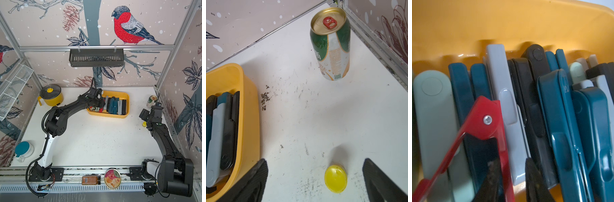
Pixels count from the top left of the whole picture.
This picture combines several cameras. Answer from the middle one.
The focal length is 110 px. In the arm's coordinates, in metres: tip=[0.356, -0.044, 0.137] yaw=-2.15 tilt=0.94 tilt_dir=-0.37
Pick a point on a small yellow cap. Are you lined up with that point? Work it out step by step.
Small yellow cap: pixel (335, 178)
Going straight down, the gripper lands at: (334, 161)
Error right in the image ≈ 0.006 m
Error up in the image ≈ -0.020 m
Image right, in the arm's axes = (cos(yaw), sin(yaw)) = (cos(-2.15), sin(-2.15)) = (-0.547, -0.837)
Image up, in the arm's axes = (-sin(yaw), cos(yaw)) = (0.837, -0.547)
Move = error right × image right + error up × image up = 0.006 × (-0.547, -0.837) + (-0.020) × (0.837, -0.547) = (-0.020, 0.006) m
Target = tip + move = (0.356, -0.044) + (-0.020, 0.006) = (0.336, -0.038) m
Distance to move = √((-0.020)² + 0.006²) = 0.021 m
Lined up (within 0.02 m)? 0.021 ≥ 0.02, so no
